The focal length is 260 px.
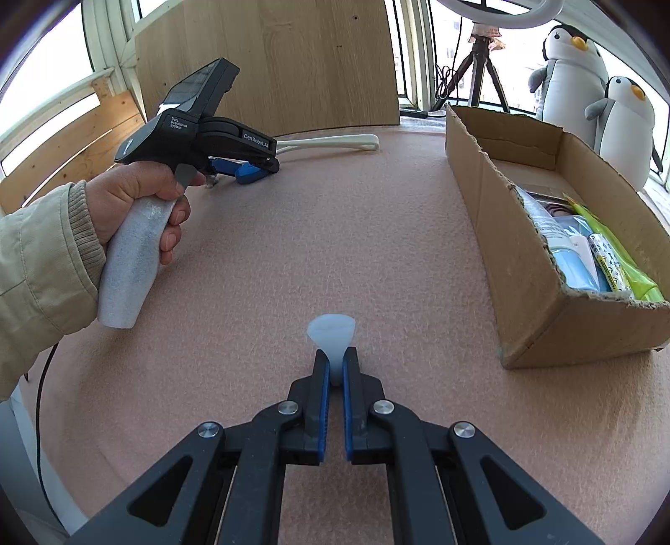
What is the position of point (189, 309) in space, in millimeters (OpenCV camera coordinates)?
(-108, 14, 169)

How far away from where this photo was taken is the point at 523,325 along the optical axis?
3.51 inches

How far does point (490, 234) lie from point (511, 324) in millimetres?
58

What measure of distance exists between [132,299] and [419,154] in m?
0.320

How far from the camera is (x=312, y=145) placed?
0.289 meters

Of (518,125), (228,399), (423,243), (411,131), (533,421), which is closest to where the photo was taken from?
(533,421)

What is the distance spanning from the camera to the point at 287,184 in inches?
10.19

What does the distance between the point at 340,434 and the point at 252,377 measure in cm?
5.6

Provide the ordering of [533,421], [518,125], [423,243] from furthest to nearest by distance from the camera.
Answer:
[518,125]
[423,243]
[533,421]

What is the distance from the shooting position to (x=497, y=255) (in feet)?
0.398

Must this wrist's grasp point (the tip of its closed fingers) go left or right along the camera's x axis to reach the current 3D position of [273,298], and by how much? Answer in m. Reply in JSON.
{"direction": "left", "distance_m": 0.041}

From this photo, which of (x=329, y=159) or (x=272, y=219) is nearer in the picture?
(x=272, y=219)

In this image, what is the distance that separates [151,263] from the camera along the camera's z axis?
0.520ft

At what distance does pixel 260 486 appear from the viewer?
4.5cm

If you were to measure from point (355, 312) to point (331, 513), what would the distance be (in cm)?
10.6

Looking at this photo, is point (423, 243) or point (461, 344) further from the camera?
point (423, 243)

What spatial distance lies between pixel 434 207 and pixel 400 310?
10.4cm

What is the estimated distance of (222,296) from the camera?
17.1 cm

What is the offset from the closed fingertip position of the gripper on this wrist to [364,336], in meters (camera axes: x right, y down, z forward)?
(0.014, -0.012, 0.005)

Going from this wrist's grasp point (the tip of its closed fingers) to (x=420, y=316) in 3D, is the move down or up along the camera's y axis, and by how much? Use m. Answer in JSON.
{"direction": "up", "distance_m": 0.022}

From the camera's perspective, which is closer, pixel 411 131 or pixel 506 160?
pixel 506 160

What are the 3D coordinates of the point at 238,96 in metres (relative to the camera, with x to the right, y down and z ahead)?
(-0.181, -0.357, 0.353)

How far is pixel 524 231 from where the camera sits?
0.279ft

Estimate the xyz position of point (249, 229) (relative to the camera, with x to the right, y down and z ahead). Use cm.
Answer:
(-7.7, -5.3, 21.6)

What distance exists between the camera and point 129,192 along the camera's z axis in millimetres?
122

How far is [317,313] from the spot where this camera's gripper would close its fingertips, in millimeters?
32

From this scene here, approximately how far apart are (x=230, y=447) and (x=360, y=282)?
11.8 cm
